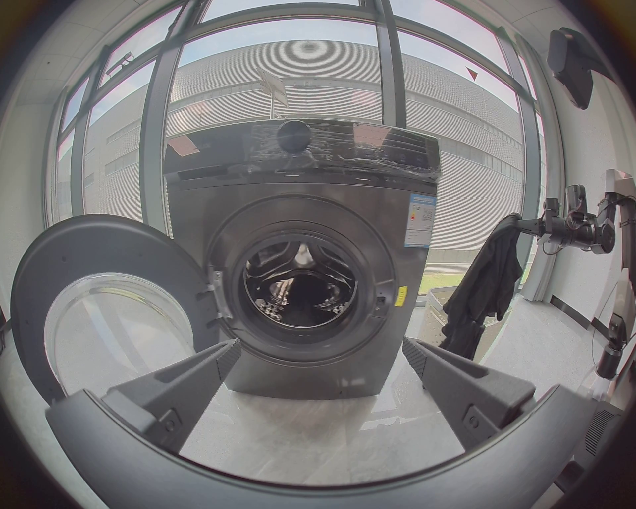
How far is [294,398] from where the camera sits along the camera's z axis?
508 millimetres

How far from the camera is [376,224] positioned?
1.056ft

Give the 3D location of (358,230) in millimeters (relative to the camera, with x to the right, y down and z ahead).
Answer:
(81, -46, 330)

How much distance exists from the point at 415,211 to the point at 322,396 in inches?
25.49

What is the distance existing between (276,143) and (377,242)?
0.875 feet

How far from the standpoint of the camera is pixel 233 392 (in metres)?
0.512

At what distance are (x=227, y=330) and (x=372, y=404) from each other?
0.577 m

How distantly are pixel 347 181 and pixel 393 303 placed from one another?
291 millimetres

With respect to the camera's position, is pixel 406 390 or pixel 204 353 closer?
pixel 204 353

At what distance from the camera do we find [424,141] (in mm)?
271

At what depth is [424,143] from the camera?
271 millimetres

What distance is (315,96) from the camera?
2.761ft

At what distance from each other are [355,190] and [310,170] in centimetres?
8.8

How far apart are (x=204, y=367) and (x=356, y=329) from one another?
0.407 m

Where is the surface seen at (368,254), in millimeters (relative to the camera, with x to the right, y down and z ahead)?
(106, 3, 349)

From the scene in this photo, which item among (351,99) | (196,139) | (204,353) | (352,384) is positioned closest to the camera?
(204,353)

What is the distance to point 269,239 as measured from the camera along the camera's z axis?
1.087 feet

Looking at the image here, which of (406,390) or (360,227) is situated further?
(406,390)

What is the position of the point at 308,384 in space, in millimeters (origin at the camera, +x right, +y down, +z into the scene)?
(-29, 423, 475)

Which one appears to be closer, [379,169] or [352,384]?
[379,169]

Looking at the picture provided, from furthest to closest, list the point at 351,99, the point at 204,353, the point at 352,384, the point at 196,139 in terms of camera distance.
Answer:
the point at 351,99
the point at 352,384
the point at 196,139
the point at 204,353

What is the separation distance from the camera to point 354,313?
39.9cm

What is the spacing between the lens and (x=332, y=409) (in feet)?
1.600
